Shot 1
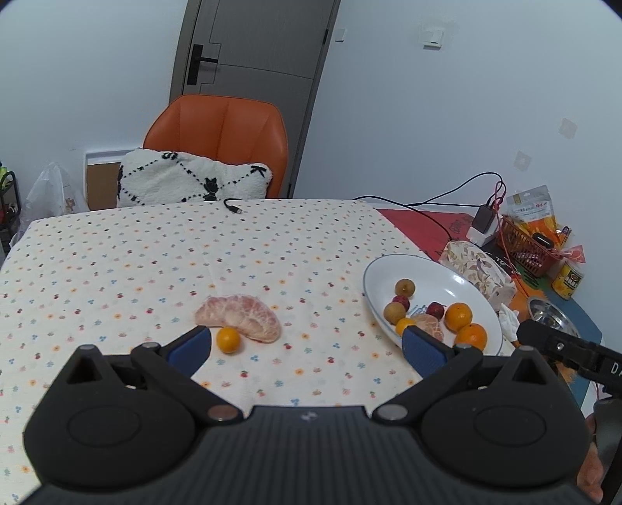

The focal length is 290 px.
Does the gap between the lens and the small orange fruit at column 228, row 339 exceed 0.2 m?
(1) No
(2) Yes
2
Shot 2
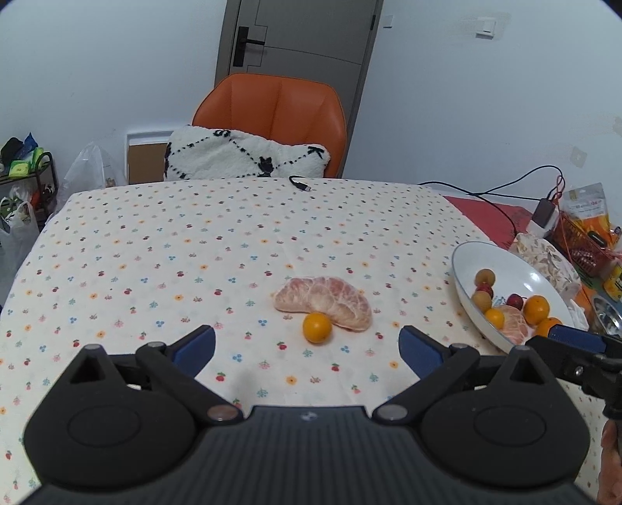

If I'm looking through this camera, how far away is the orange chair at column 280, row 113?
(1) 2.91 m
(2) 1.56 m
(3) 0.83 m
3
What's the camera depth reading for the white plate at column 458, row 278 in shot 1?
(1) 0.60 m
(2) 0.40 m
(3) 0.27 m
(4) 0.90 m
2
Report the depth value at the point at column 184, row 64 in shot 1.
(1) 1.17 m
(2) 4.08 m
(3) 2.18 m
1
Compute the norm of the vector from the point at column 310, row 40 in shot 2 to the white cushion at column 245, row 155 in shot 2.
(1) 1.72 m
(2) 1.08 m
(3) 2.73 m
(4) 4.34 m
2
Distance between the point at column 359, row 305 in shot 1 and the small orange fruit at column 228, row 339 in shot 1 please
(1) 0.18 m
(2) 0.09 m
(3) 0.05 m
1
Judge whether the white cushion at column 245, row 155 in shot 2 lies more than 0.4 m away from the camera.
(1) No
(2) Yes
2
